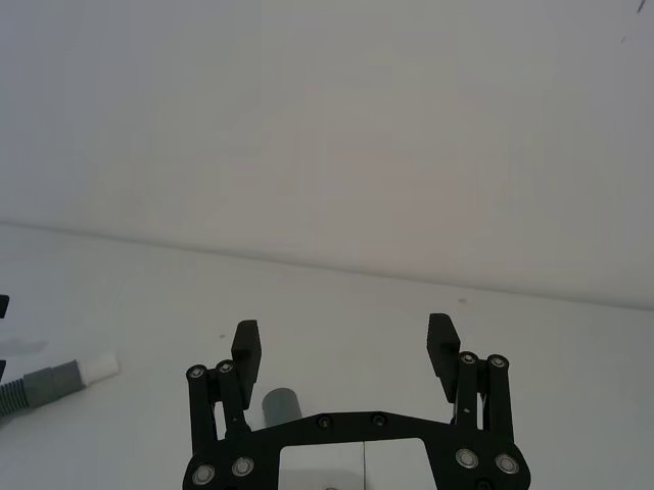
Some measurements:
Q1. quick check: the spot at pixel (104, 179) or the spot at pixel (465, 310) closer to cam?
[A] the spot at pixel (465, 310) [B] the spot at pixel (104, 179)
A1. A

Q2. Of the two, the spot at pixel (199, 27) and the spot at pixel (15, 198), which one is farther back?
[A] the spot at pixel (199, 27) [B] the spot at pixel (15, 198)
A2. B

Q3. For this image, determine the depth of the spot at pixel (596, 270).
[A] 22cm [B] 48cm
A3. B

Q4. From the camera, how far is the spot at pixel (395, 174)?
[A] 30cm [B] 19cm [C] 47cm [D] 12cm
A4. C

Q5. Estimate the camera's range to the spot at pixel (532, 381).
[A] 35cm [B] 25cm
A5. A

